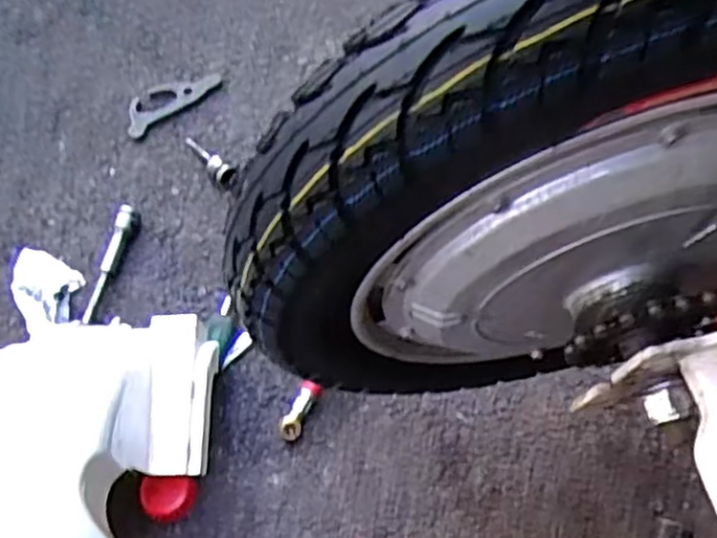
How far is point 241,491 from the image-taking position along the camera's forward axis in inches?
23.38

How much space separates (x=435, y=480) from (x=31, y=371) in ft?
1.105

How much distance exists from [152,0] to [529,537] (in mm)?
722

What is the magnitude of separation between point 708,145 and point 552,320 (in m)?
0.142

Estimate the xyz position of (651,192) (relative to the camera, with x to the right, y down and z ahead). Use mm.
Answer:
(117, -30, 287)

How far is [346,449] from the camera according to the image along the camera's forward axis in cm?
60.7

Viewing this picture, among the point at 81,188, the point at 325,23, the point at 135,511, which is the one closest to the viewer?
the point at 135,511

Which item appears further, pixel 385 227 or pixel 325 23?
pixel 325 23

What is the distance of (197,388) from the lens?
0.585 meters

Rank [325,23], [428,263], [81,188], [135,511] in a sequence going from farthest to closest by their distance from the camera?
[325,23] > [81,188] > [135,511] > [428,263]

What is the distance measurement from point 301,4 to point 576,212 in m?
0.667

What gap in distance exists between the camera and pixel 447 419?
0.621m

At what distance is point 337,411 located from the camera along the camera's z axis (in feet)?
2.049

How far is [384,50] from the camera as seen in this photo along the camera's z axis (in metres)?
0.234

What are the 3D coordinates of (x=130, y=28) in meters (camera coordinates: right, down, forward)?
(-0.269, -0.285, 0.848)

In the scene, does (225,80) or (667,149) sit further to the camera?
(225,80)

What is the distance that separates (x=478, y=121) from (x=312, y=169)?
63 millimetres

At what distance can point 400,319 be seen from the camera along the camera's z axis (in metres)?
0.385

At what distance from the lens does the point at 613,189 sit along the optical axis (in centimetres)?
28.3

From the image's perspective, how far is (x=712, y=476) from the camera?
296mm

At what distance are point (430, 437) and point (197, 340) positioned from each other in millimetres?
214

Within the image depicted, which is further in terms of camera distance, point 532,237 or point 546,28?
point 532,237

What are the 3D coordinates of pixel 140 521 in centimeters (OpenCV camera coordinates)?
(-17.3, 20.0, 56.7)
